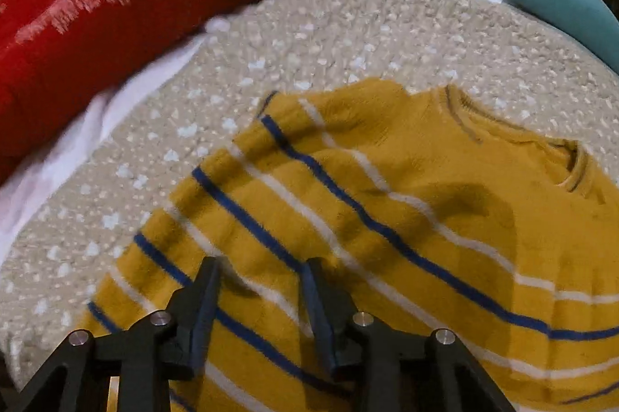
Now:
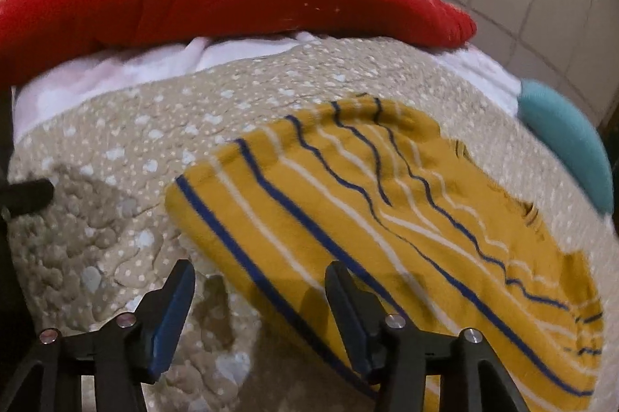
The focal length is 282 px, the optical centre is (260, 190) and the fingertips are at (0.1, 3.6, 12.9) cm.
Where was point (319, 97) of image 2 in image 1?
[230, 115]
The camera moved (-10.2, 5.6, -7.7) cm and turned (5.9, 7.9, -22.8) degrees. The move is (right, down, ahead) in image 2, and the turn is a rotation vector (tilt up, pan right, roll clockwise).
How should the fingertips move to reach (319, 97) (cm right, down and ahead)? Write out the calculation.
Match in image 1: (230, 115)
Lens distortion: small
With the camera's turn undone = (230, 115) rotated by (-5.9, -7.9, 22.8) degrees = (218, 130)
Parallax in x = 218 − 319 = -101 px
Pixels from centre = 218 − 260 = -42 px
Depth = (focal length × move right − pixels from centre × move ahead) / parallax = (282 × (-10.2) − (-42) × (-7.7)) / (-101) = (-2876.4 − 323.4) / (-101) = -3199.8 / (-101) = 31.7 cm
Right of the camera ≈ 7.0 cm
Down from the camera ≈ -11.0 cm
From the fingertips = (right, down, depth) − fingertips = (7.0, -11.0, 31.7) − (0.1, 3.6, 12.9) = (6.9, -14.6, 18.8) cm
Is that point where the fingertips would close? no
